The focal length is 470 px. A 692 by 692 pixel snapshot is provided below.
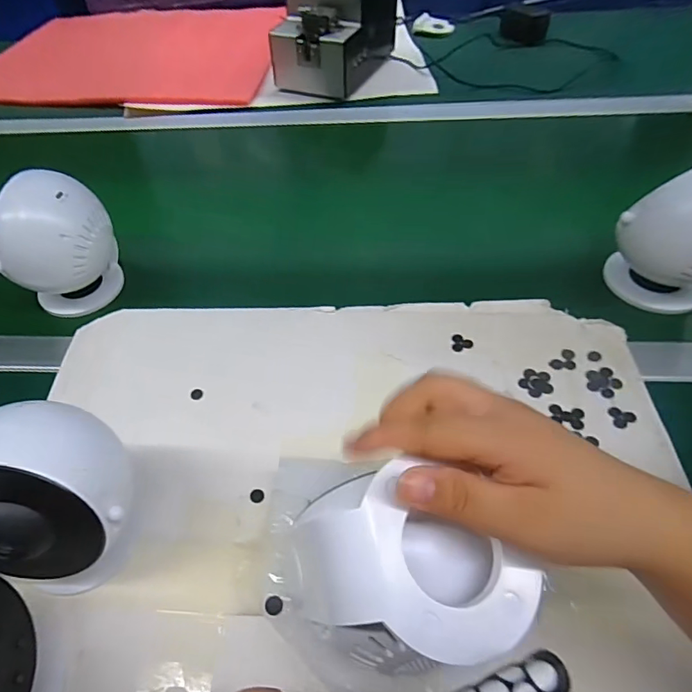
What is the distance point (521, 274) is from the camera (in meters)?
1.273

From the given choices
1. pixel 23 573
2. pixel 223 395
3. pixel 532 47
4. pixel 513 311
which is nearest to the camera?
pixel 23 573

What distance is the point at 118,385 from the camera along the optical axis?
0.388 metres

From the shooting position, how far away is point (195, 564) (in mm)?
305

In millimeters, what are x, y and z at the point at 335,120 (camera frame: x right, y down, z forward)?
(-21, -357, 779)

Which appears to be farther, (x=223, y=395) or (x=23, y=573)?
(x=223, y=395)

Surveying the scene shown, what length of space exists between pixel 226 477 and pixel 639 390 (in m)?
0.331

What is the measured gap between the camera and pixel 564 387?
1.318 feet

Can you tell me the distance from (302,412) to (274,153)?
1110 mm

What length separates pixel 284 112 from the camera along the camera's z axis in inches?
30.68

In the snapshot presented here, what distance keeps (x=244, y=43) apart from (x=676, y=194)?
96.2cm

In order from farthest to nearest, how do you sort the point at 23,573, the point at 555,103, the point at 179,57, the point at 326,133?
1. the point at 326,133
2. the point at 179,57
3. the point at 555,103
4. the point at 23,573

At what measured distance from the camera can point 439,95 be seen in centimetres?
74.7

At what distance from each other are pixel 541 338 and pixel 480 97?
48.3 cm

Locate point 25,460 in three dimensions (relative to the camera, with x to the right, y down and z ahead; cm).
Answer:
(-16.6, 6.0, 22.9)

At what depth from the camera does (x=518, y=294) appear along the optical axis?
1.290 meters

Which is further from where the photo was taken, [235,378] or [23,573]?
[235,378]

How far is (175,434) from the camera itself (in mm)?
368

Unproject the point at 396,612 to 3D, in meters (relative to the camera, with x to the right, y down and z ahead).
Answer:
(0.019, 0.105, 0.183)

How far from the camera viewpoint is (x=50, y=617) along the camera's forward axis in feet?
0.882

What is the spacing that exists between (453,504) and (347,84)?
69.2cm

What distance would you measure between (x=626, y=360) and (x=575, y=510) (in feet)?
0.887

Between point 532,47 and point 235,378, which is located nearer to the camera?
point 235,378
